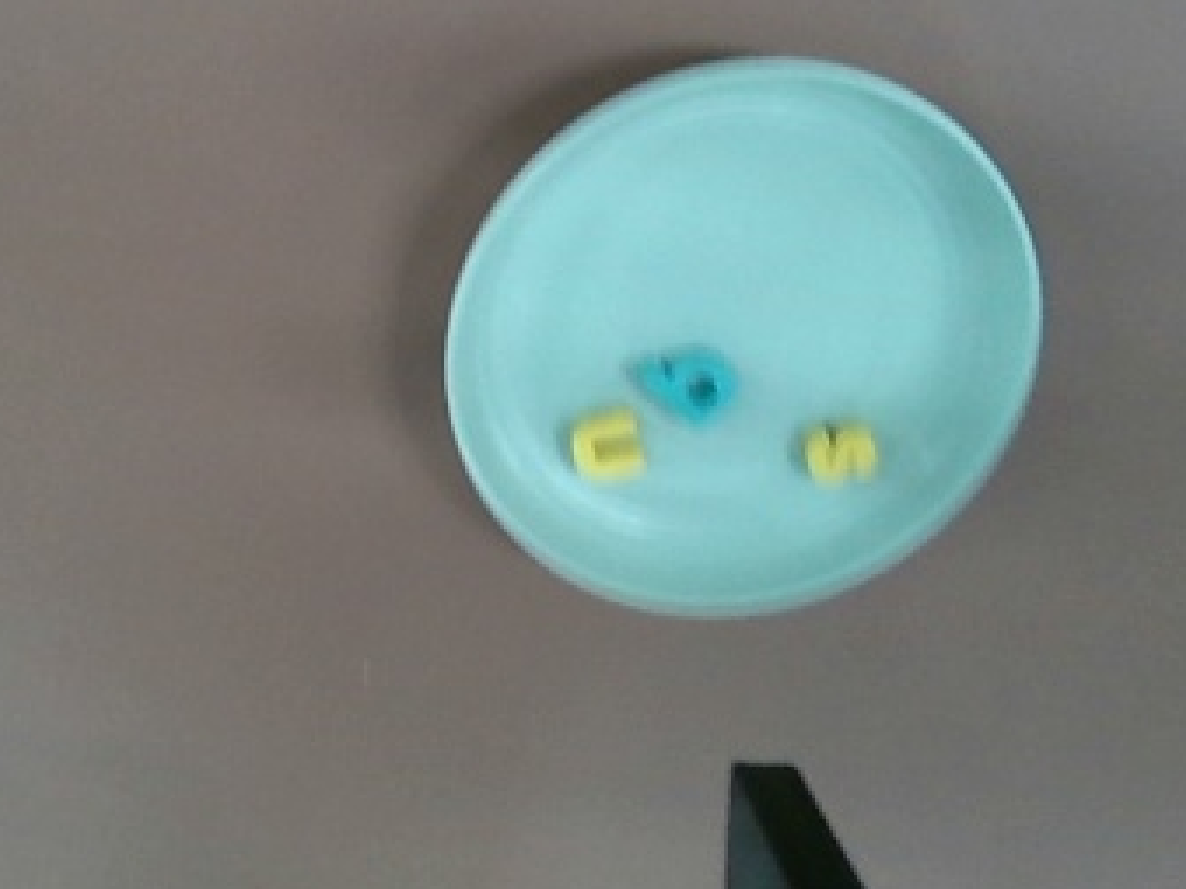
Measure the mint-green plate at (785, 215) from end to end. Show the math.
Real size ≈ 19.7 cm
Endpoints: (449, 337), (1037, 337)
Apparent size = 1037 - 449 = 588 px
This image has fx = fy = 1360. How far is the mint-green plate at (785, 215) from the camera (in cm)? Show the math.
Distance = focal length × real size / apparent size = 1360 × 19.7 / 588 = 45.6 cm
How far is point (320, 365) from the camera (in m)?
0.474
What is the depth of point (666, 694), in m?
0.532
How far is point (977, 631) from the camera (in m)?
0.524
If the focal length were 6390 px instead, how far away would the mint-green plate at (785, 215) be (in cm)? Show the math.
Distance = focal length × real size / apparent size = 6390 × 19.7 / 588 = 214.1 cm
